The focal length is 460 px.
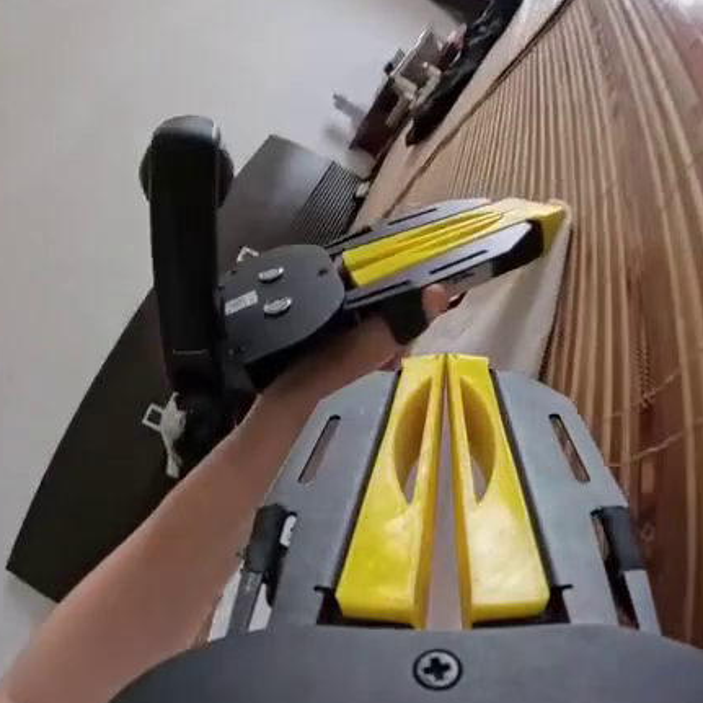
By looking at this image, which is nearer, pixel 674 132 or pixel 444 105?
pixel 674 132

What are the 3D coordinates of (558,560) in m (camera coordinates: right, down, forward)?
(0.029, 0.032, 0.059)

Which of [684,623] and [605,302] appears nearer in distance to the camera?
[684,623]

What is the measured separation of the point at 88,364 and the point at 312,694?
218.1 cm

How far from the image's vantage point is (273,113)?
263.2 cm

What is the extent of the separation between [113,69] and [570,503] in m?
3.177

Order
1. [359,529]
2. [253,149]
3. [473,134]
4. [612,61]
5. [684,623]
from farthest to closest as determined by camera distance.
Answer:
1. [253,149]
2. [473,134]
3. [612,61]
4. [684,623]
5. [359,529]

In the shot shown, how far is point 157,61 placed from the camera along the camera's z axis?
2.426 metres

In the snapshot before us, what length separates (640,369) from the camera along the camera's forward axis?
0.519 ft

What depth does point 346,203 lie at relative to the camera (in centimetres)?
248.1

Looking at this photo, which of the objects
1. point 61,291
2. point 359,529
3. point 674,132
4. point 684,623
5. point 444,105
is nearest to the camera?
point 359,529

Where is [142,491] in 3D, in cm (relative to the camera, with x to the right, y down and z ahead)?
(-84.9, 56.1, 174.5)

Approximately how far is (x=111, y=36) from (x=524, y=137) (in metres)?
3.159

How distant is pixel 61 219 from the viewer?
2.003m

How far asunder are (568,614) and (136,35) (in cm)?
344.4

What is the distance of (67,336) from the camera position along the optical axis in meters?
1.890

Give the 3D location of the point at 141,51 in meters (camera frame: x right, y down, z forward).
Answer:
(-1.418, -1.803, 2.396)

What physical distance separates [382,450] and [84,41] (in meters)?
3.377

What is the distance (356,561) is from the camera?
0.066 meters

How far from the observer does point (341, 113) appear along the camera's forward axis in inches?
111.86

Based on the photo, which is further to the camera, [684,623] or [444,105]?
[444,105]

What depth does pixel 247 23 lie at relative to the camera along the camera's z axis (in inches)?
109.26

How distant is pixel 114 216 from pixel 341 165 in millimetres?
1294
